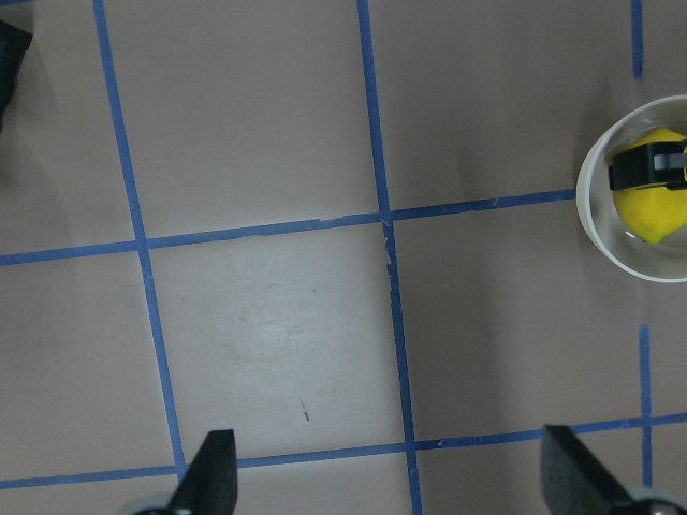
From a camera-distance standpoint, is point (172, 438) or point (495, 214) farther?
point (172, 438)

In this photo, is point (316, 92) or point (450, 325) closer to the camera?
point (316, 92)

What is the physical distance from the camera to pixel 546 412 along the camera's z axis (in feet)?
1.657

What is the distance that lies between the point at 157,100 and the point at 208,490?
0.426 m

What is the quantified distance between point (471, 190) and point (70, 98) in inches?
15.25

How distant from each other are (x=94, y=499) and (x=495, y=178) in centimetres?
53.0

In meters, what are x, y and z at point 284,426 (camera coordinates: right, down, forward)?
(-0.063, 0.172, 0.513)

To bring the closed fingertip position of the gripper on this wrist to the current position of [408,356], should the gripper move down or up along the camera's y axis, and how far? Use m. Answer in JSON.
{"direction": "down", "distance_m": 0.040}

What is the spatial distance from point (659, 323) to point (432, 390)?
0.233 meters

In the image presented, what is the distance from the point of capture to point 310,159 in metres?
0.471

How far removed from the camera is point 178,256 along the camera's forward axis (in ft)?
1.598

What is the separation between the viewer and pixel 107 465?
1.714 ft

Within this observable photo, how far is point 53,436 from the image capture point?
20.41 inches

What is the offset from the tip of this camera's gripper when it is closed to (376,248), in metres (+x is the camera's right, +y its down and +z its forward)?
(0.017, -0.068, 0.322)

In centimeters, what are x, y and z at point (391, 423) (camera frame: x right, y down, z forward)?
(4.6, 16.8, 51.0)

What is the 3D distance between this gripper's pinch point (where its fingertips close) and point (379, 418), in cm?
36.6

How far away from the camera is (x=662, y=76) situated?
1.488 ft

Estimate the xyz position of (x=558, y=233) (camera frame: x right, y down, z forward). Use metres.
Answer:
(0.204, -0.025, 0.477)

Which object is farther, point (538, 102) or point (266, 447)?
point (266, 447)

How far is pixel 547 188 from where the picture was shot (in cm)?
47.1

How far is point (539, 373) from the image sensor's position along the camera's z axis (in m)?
0.499

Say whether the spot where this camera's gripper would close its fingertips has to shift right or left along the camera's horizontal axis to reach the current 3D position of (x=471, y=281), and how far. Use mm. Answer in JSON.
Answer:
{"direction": "right", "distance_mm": 110}

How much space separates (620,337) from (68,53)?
59.4 centimetres

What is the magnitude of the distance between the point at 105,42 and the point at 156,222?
0.170 m

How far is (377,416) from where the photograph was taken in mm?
509
